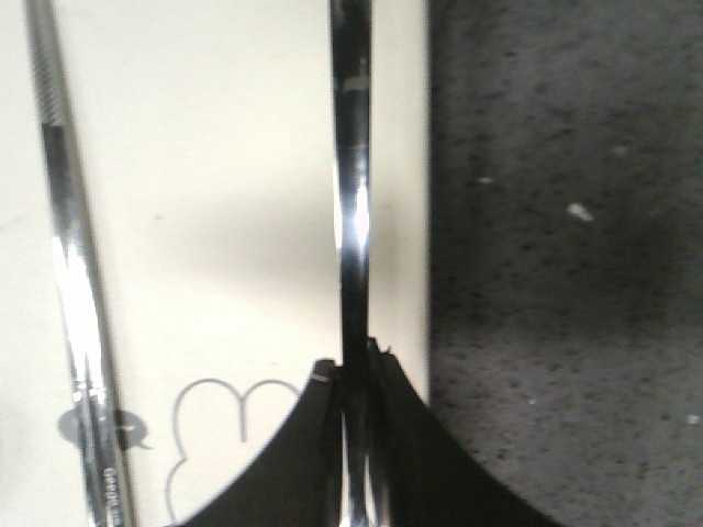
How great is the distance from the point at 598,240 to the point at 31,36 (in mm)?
189

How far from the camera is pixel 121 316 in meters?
0.18

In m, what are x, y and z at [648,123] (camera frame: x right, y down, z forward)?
(0.091, -0.039, 0.165)

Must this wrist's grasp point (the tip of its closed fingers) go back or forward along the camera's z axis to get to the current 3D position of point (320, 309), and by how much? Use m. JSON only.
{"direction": "forward", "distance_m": 0.064}

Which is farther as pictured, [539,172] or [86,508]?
[86,508]

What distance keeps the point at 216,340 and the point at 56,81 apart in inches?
3.82

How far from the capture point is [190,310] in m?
0.18

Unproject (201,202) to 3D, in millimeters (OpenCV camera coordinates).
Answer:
(-48, -16, 176)

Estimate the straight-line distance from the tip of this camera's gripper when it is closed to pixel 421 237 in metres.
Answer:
0.06

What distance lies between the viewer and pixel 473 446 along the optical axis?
18.6 centimetres

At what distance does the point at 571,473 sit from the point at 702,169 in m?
0.11

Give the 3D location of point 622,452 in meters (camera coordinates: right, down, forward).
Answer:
(0.092, 0.068, 0.183)

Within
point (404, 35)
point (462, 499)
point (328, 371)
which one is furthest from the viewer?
point (404, 35)

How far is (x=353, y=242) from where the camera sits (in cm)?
9.3

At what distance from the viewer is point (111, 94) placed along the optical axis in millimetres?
172

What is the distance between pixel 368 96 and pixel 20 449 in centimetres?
19.2

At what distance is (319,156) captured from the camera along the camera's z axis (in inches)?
6.75

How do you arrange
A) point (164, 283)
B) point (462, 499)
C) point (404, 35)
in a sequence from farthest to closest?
point (164, 283) > point (404, 35) > point (462, 499)

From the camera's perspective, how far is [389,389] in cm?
9.6

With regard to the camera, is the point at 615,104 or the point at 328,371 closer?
the point at 328,371

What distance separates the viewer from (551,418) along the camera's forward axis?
0.18 meters

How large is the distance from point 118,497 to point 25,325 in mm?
70

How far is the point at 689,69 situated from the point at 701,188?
0.04m

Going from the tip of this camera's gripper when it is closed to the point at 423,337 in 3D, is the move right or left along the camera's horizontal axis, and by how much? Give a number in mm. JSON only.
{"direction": "right", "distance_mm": 21}

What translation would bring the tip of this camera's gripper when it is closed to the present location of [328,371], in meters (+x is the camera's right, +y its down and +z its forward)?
(-0.007, -0.008, -0.011)

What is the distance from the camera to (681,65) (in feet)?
0.53

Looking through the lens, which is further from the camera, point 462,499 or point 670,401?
point 670,401
